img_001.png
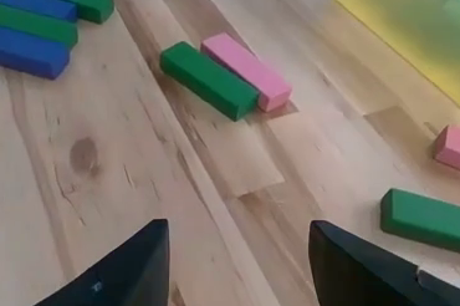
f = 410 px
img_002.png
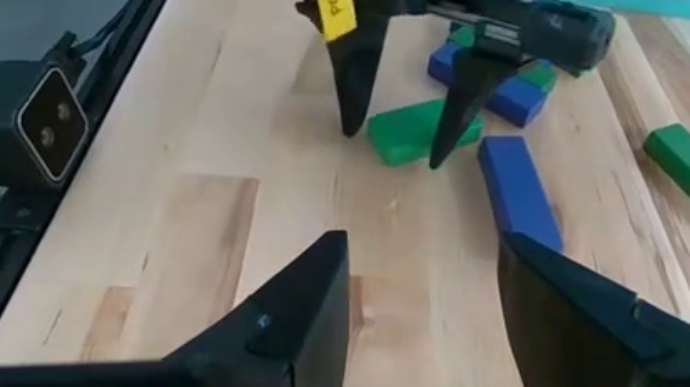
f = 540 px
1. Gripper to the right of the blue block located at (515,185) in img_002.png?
no
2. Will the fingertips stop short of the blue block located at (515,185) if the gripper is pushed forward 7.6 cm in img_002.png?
yes
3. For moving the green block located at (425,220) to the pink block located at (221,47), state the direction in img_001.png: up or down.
up
